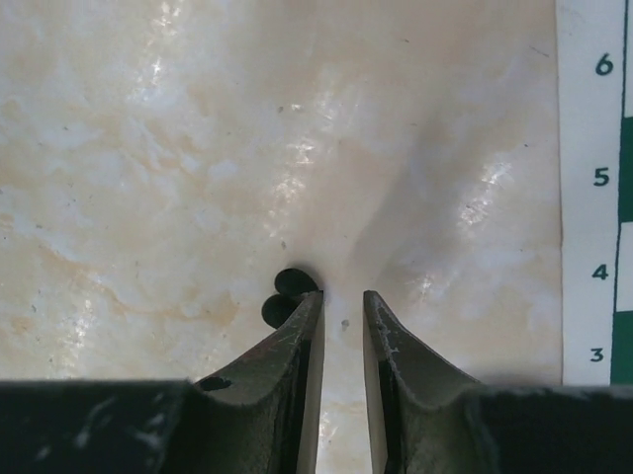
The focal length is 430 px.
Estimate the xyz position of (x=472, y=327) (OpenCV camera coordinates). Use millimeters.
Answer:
(65, 38, 174)

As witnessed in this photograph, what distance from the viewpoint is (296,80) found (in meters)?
0.16

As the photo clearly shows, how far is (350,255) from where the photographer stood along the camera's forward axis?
0.18 metres

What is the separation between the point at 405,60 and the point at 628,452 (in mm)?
140

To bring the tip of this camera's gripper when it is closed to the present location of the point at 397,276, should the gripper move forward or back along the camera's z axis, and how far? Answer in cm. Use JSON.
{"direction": "forward", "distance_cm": 2.6}

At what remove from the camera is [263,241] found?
182mm

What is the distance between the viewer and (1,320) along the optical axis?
233mm

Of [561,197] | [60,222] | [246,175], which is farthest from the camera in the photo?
[60,222]

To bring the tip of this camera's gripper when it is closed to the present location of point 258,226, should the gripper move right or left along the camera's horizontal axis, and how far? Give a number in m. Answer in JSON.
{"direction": "left", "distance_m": 0.033}

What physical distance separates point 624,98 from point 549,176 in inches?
1.32

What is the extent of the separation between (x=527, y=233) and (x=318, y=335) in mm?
94

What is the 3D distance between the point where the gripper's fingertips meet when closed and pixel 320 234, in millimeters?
36

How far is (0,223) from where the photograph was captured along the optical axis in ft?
0.69

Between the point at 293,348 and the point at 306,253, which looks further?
the point at 306,253

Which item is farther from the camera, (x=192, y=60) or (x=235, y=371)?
(x=192, y=60)

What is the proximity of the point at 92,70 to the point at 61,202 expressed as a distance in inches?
2.41

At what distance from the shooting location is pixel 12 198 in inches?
8.04

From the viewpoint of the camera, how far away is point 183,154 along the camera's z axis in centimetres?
17.7

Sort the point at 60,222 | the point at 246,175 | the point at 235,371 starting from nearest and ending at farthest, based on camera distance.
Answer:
1. the point at 235,371
2. the point at 246,175
3. the point at 60,222

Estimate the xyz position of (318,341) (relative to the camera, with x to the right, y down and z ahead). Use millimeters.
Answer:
(1, 27, 113)

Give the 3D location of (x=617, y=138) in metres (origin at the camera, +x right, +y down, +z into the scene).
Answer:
(0.102, -0.034, 0.136)

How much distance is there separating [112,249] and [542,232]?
184mm

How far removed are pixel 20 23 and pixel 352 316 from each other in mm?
174

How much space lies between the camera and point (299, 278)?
0.18m

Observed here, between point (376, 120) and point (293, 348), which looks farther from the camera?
point (376, 120)

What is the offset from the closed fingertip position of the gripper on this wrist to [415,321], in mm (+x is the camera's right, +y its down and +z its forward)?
(33, 15, 31)

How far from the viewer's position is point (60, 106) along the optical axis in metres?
0.18
